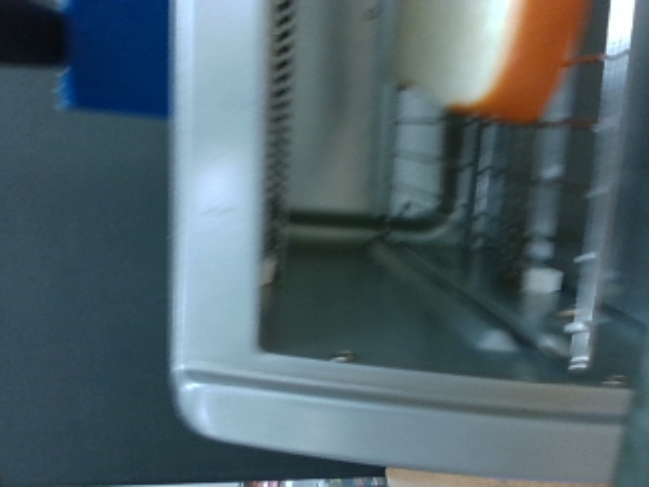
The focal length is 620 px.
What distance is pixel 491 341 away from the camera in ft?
0.675

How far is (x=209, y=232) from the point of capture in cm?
17.3

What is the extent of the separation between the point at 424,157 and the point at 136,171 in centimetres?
28.3

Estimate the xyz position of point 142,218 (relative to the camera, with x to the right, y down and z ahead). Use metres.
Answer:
(-0.175, -0.022, 0.567)

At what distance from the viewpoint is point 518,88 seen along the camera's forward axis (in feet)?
0.610

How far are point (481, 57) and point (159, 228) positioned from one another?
0.435 metres

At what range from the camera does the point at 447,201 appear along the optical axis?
1.281 feet

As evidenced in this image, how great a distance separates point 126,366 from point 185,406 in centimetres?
47.9

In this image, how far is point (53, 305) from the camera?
59.0 centimetres

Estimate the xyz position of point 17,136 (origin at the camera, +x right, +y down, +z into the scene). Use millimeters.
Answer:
(-271, -90, 532)

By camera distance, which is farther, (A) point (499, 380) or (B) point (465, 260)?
(B) point (465, 260)

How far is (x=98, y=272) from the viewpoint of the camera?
0.582m

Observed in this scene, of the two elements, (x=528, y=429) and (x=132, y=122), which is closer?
(x=528, y=429)

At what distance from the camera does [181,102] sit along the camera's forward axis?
16.9 centimetres

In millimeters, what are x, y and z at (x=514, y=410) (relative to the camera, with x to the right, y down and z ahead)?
(50, 47, 175)

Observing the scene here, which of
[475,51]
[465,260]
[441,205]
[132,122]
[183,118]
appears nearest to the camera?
[183,118]

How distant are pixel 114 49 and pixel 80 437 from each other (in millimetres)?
530

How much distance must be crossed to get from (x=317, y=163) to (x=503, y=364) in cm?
22.3

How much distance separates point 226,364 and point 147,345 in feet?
1.539

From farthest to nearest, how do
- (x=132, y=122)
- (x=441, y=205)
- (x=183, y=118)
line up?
1. (x=132, y=122)
2. (x=441, y=205)
3. (x=183, y=118)

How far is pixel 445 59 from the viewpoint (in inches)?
8.75

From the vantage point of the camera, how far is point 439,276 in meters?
0.290
